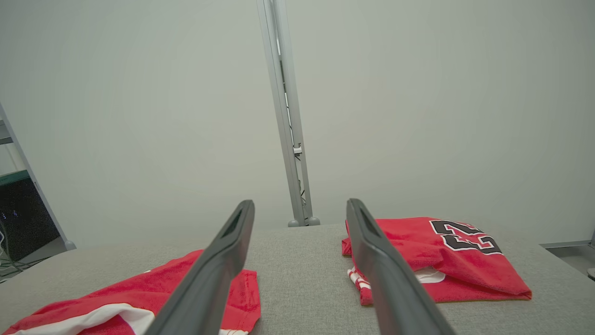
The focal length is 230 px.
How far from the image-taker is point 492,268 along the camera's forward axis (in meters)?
0.270

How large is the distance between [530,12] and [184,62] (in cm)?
95.3

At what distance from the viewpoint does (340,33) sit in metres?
0.628

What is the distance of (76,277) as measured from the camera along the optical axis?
413 mm

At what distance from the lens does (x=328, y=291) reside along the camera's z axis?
0.295 meters

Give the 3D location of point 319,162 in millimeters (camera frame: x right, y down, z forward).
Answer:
(74, -15, 740)

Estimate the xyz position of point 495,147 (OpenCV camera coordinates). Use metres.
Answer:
(0.591, -0.057, 0.662)

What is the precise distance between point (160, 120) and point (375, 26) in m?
0.702

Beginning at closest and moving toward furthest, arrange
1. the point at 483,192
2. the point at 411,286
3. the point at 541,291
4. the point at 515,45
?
the point at 411,286 → the point at 541,291 → the point at 515,45 → the point at 483,192

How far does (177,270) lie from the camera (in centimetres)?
30.8

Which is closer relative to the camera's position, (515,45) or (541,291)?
(541,291)

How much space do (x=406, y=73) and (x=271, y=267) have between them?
0.613 metres

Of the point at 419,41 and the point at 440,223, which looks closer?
the point at 440,223

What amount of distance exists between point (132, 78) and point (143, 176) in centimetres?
32.3

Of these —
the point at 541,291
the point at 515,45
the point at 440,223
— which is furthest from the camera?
the point at 515,45

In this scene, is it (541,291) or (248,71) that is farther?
(248,71)

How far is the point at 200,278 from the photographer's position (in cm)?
6.6

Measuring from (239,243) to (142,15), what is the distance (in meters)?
0.848

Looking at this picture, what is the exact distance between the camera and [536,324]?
0.212 m

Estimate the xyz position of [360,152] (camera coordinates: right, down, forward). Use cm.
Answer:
(20.2, -4.3, 71.6)

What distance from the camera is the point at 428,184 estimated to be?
2.359 feet

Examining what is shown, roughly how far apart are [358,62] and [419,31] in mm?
176

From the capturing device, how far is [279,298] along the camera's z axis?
295mm
